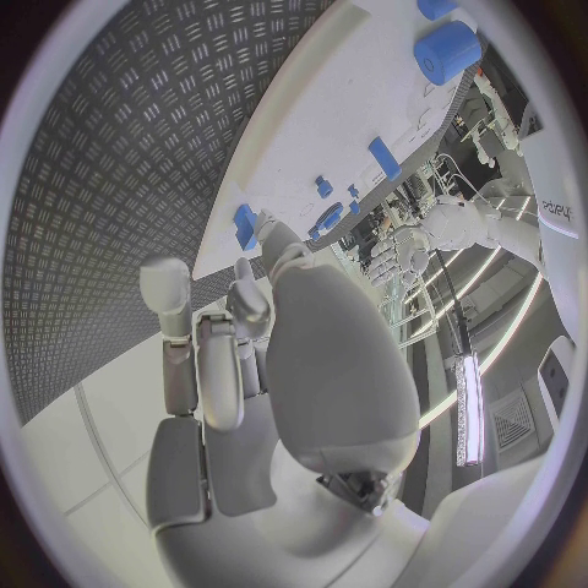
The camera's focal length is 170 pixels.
* **viewer distance to the surface at [350, 241]:** 2341mm
* **distant one of the surface at [217, 240], the surface at [222, 116]:** The surface at [217, 240]
* **farther-by the surface at [199, 293] vs the surface at [233, 254]:** 38mm
* **spatial distance the surface at [350, 130] to the surface at [217, 240]:** 139mm
* **the surface at [148, 241] depth:** 93mm
